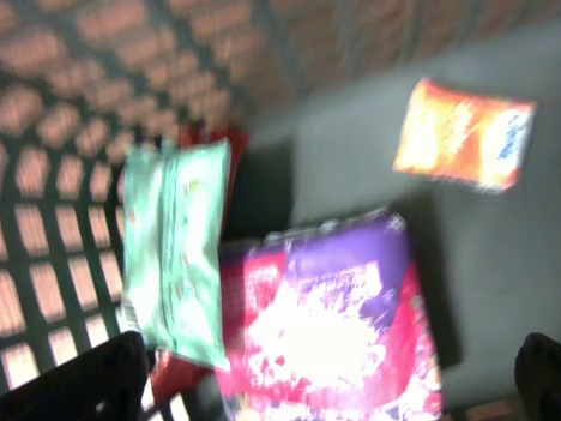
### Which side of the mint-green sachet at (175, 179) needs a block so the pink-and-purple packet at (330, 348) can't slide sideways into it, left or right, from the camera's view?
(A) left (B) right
(B)

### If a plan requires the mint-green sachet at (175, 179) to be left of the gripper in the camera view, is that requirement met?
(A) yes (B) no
(A)

